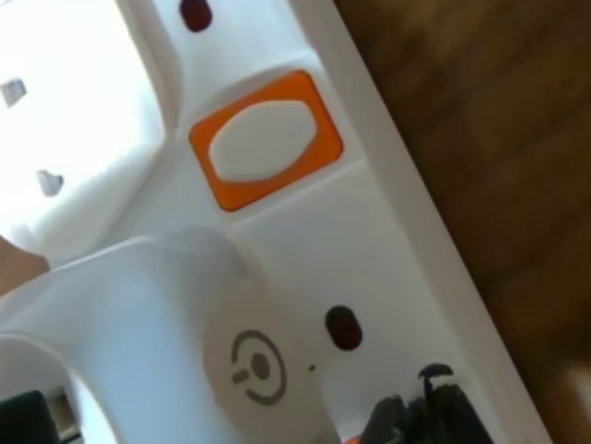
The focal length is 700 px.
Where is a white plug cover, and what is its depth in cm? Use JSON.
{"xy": [54, 108], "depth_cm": 11.8}
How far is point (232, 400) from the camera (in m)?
0.080
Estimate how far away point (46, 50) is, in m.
0.118
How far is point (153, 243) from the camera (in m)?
0.087
